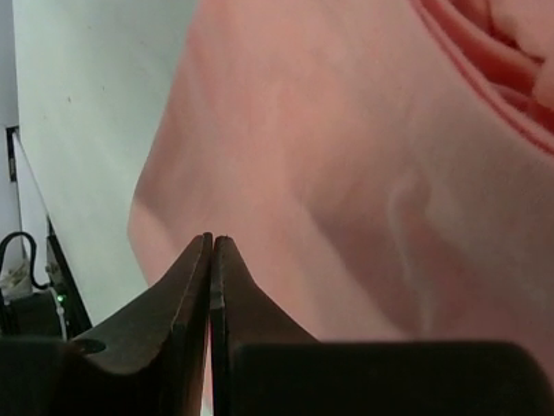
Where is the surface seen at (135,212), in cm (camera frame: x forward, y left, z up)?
(26.8, 7.2, -0.2)

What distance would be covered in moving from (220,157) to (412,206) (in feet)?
0.30

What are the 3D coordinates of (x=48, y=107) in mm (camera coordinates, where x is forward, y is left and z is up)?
(531, 234, 103)

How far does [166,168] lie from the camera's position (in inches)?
9.19

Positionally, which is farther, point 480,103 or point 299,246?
point 299,246

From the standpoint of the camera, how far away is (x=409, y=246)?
0.13 meters

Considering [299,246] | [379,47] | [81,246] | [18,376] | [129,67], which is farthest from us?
[81,246]

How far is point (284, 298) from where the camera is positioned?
18.4cm

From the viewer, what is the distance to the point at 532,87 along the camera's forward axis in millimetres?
96

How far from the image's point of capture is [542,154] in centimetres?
9.1

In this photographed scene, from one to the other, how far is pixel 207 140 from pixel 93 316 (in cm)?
37.2

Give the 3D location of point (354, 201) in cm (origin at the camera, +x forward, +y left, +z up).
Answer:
(14.9, -2.1, 0.2)

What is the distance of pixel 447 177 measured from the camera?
0.373ft

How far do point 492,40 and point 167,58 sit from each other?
7.67 inches

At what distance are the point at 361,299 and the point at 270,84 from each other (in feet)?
0.24

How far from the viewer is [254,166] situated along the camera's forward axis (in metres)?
0.19

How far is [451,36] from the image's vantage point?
104 mm

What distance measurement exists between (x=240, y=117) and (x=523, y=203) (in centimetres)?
11.1

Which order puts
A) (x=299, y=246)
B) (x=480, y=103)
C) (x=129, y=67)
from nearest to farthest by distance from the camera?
1. (x=480, y=103)
2. (x=299, y=246)
3. (x=129, y=67)

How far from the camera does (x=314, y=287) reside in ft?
0.56

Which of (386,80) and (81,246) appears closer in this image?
(386,80)

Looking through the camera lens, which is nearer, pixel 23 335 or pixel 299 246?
pixel 299 246

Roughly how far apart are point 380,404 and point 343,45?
118mm
